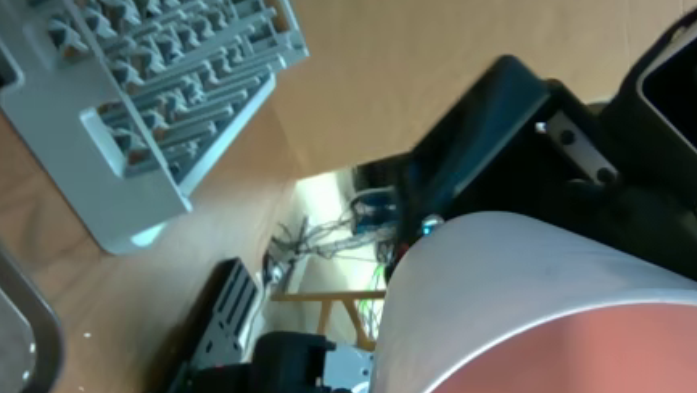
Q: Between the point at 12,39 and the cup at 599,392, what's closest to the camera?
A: cup at 599,392
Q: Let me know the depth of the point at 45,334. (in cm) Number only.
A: 39.6
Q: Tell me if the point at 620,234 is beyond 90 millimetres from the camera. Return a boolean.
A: true
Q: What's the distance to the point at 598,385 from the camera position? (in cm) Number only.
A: 11.6
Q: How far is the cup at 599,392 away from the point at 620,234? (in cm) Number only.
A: 7.7
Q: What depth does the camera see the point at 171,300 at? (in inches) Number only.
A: 21.6
